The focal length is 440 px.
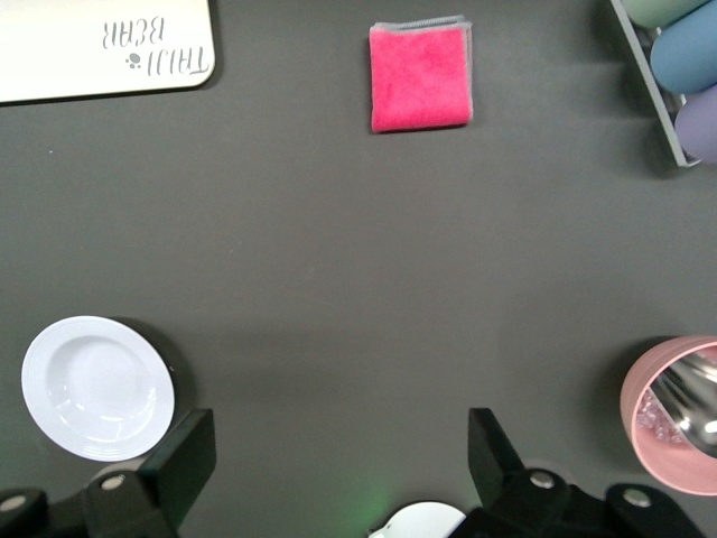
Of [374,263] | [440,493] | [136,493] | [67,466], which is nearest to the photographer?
[136,493]

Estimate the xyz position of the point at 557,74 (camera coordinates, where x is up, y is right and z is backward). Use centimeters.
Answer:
(23.4, 23.3, -51.3)

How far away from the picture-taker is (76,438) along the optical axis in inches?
24.76

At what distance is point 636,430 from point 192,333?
23.98 inches

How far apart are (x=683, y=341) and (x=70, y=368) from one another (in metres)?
0.814

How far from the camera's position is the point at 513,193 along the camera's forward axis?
544 millimetres

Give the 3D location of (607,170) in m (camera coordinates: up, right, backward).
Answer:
(0.123, 0.304, -0.531)

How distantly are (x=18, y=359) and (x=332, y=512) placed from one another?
525 mm

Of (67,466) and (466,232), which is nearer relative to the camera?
(466,232)

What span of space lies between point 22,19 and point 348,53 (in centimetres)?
41.2

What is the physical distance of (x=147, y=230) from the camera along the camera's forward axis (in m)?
0.587

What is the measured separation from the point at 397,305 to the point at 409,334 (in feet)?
0.145

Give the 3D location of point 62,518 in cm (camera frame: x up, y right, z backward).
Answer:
(-5.8, -7.0, -10.0)

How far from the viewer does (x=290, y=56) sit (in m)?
0.528

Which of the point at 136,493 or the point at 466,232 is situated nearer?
the point at 136,493

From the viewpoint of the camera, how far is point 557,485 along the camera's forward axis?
0.101m

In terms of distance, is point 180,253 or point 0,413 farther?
point 0,413

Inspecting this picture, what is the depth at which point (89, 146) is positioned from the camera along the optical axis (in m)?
0.569

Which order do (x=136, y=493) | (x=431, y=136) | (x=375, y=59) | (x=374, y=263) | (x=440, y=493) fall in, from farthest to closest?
1. (x=440, y=493)
2. (x=374, y=263)
3. (x=431, y=136)
4. (x=375, y=59)
5. (x=136, y=493)

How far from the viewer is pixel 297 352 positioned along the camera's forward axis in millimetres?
607

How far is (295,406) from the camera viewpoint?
624 millimetres

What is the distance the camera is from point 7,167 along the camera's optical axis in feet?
1.913

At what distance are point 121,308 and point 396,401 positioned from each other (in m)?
0.412
